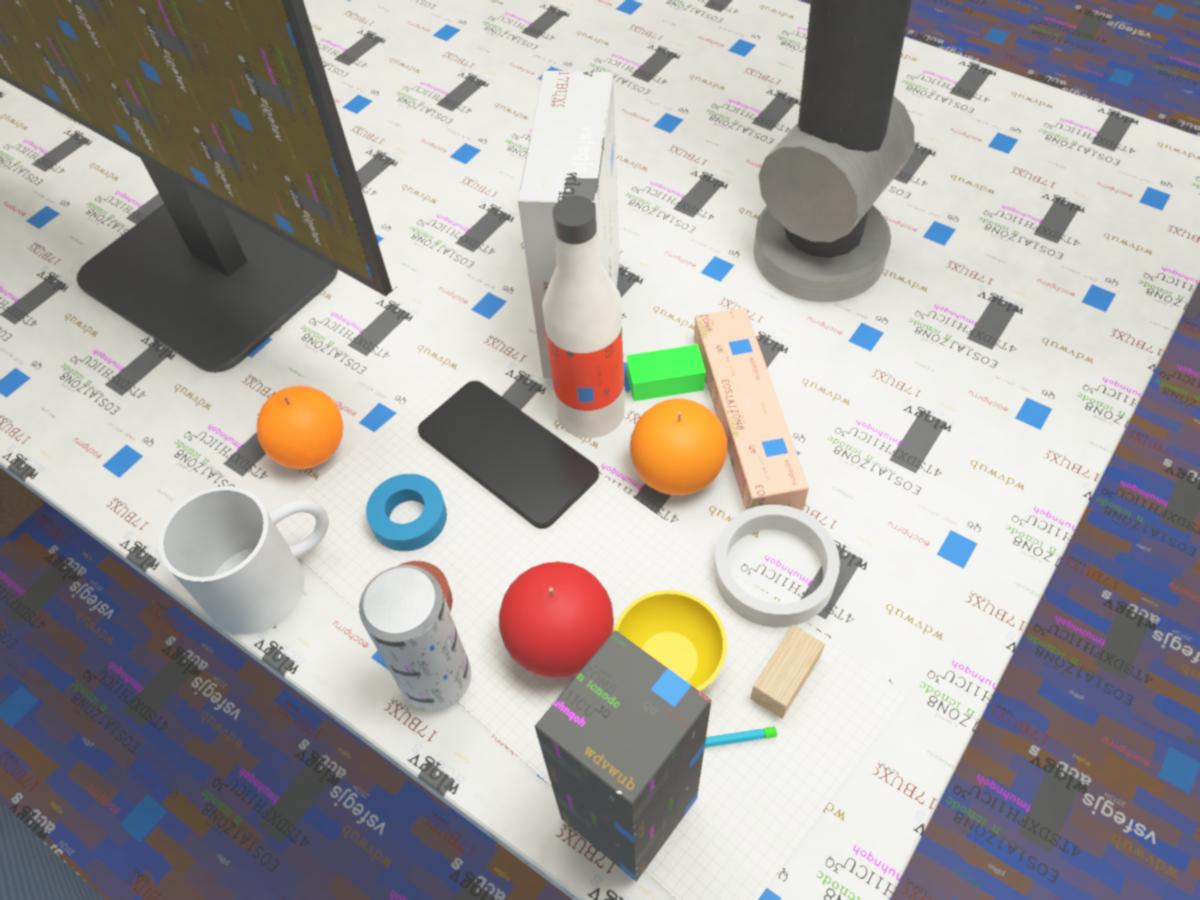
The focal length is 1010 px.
Input: Depth to the point at (x=115, y=267), please. No need to be exact. Answer in a sentence.
Output: Measured from the camera, the point at (x=115, y=267) is 0.99 m away.
Input: Need to know the nearer one: the point at (x=1041, y=628) or the bottle near (x=583, y=326). Answer in a sentence.
Output: Checking the point at (x=1041, y=628) against the bottle near (x=583, y=326), the one with less depth is the bottle near (x=583, y=326).
Input: Estimate the real-world distance between the phone near (x=509, y=453) and the bottle near (x=583, y=326). No need to be exact. Answer in a sentence.
Output: The actual distance between the phone near (x=509, y=453) and the bottle near (x=583, y=326) is close to 0.15 m.
Input: Which of these is closer to the viewer: the mug near (x=226, y=542) or the point at (x=575, y=222)? Answer in a sentence.
Output: Of the mug near (x=226, y=542) and the point at (x=575, y=222), the camera is closer to the point at (x=575, y=222).
